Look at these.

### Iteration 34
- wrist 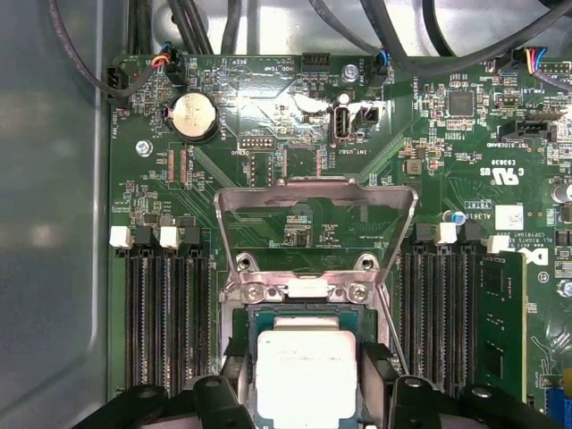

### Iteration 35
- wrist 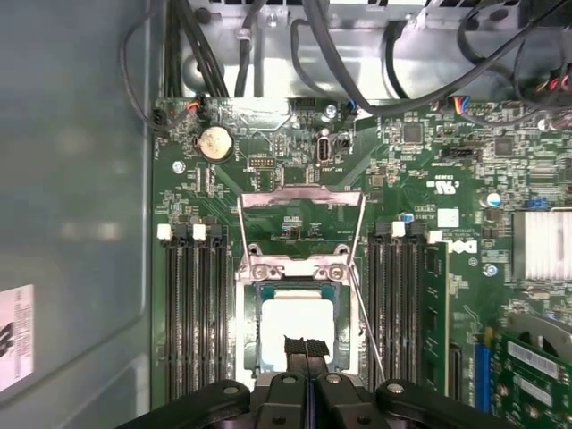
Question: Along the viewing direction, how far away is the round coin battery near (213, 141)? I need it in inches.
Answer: approximately 8.5 inches

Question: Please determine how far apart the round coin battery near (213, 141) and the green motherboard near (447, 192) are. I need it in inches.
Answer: approximately 5.9 inches

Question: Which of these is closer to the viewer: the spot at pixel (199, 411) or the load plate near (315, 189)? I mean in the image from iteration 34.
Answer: the spot at pixel (199, 411)

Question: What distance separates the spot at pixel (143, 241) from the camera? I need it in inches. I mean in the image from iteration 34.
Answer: approximately 5.7 inches

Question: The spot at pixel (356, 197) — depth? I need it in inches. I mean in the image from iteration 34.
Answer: approximately 6.4 inches

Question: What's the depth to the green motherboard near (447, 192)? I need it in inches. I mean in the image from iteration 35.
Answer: approximately 8.8 inches

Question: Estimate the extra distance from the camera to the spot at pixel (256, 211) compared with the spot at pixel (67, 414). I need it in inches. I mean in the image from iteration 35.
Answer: approximately 3.1 inches

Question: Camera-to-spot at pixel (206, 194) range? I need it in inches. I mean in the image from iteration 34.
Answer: approximately 6.4 inches

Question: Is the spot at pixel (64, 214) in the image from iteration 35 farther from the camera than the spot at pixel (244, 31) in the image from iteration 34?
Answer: no

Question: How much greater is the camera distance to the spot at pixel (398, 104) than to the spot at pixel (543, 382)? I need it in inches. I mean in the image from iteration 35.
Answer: approximately 1.8 inches

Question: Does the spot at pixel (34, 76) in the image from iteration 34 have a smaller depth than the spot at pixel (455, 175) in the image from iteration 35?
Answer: yes

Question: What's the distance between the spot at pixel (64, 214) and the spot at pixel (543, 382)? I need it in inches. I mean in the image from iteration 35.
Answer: approximately 8.9 inches

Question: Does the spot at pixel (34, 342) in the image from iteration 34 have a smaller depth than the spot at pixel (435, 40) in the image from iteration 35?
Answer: yes

